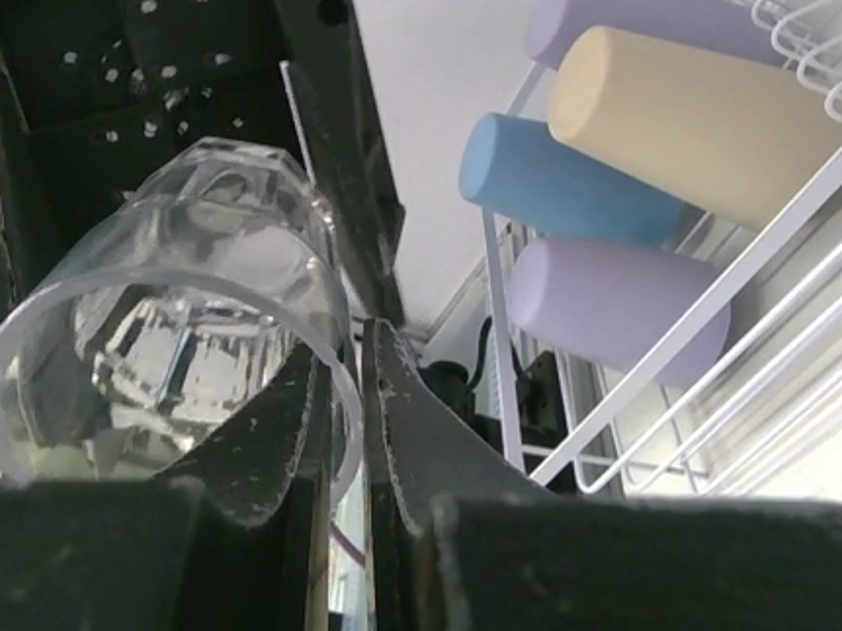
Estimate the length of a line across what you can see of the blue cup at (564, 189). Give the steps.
True size ≈ 14.6 cm
Edge pixels: (468, 144), (671, 240)
Size in the image = √((671 − 468)² + (240 − 144)²) = 225 px
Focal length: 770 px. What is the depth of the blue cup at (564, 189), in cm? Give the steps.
Depth = focal length × true size ÷ size in the image = 770 × 14.6 ÷ 225 = 50.0 cm
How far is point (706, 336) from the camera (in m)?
0.418
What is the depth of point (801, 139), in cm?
36.8
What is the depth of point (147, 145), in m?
0.207
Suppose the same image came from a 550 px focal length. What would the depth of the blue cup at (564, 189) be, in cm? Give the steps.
Depth = focal length × true size ÷ size in the image = 550 × 14.6 ÷ 225 = 35.7 cm
